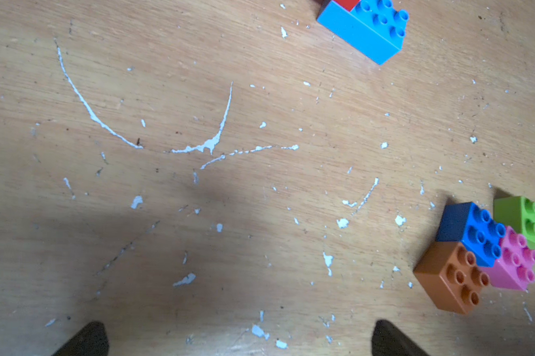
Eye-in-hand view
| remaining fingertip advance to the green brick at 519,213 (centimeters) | 11.7 |
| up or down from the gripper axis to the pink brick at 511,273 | down |
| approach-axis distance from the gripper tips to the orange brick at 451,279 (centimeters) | 6.6 |
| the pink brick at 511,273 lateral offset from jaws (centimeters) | 20.0 right |
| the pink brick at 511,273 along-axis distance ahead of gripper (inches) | 3.3 |
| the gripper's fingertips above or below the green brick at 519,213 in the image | below |
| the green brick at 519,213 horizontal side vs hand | right |
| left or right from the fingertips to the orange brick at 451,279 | right |
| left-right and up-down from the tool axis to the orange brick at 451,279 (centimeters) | 14.0 right, 4.3 down |
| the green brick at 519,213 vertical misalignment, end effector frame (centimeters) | 3.0 down |
